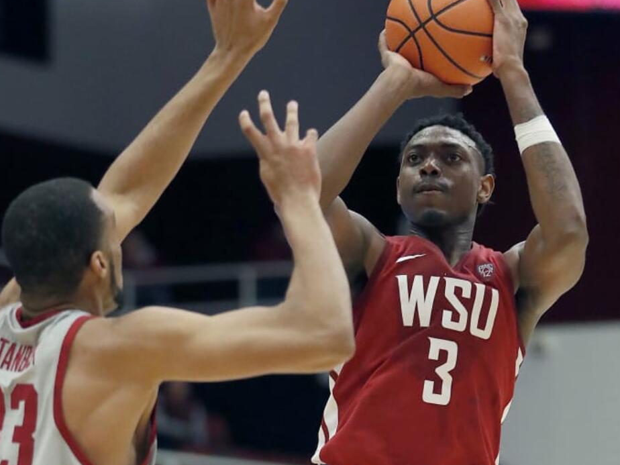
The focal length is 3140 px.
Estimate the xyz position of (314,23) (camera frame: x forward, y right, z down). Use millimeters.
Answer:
(39012, 54, -2603)

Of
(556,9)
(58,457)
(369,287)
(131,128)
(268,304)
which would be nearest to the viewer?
(58,457)

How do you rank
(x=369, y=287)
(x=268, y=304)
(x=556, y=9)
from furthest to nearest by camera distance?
1. (x=268, y=304)
2. (x=556, y=9)
3. (x=369, y=287)

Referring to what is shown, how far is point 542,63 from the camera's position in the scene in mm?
29474

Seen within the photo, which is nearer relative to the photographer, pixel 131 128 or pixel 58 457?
pixel 58 457

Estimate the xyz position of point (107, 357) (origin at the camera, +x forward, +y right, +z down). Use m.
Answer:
(7.52, -0.48, 0.30)

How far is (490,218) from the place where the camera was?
28302 millimetres

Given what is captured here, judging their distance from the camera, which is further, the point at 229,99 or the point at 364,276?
the point at 229,99

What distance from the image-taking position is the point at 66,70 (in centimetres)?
4063

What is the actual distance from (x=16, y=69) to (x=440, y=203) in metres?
29.5

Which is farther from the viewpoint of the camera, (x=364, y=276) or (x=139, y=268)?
(x=139, y=268)

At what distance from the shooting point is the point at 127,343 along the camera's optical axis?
295 inches

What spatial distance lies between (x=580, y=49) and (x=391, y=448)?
19.8 meters

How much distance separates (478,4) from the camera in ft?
34.5

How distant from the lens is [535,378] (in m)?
29.8

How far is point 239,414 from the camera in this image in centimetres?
3477

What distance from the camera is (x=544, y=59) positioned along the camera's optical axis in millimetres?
29505

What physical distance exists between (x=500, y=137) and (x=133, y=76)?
41.8 feet

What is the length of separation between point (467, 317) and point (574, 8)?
17230 mm

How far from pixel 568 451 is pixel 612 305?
143cm

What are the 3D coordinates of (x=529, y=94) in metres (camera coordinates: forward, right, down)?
(10.34, 0.72, -0.45)

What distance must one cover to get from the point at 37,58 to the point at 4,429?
32784mm

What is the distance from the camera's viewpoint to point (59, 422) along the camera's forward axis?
24.6ft
